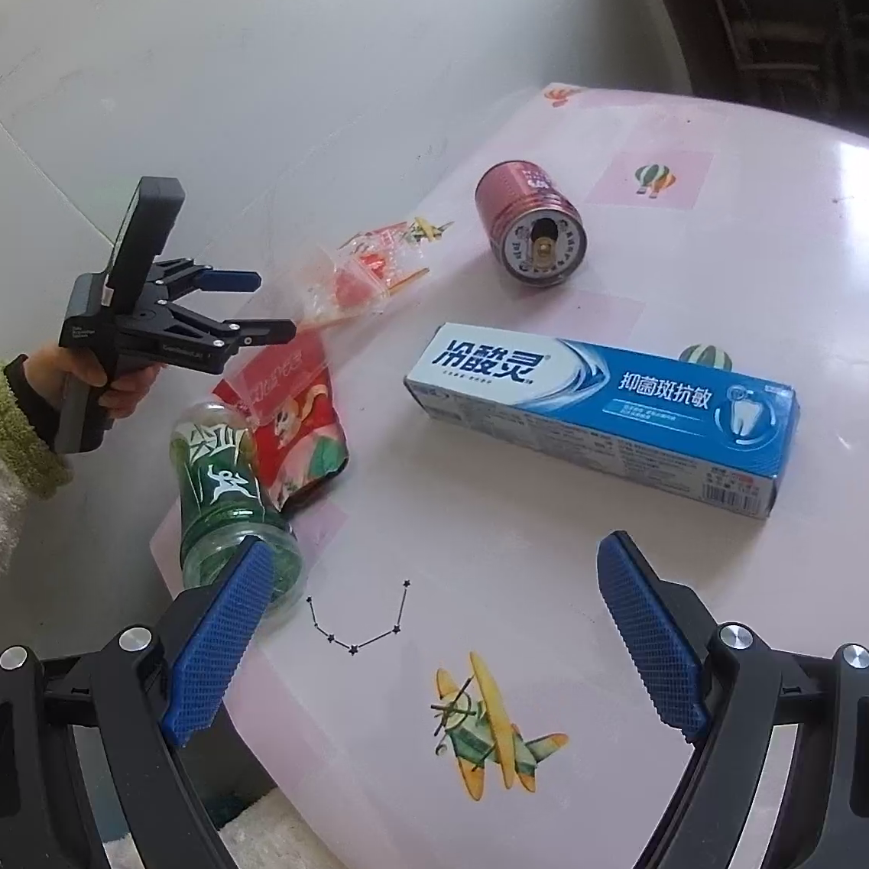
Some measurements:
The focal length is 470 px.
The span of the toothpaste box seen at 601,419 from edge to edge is 56 mm.
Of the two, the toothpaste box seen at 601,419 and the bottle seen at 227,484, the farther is the bottle.
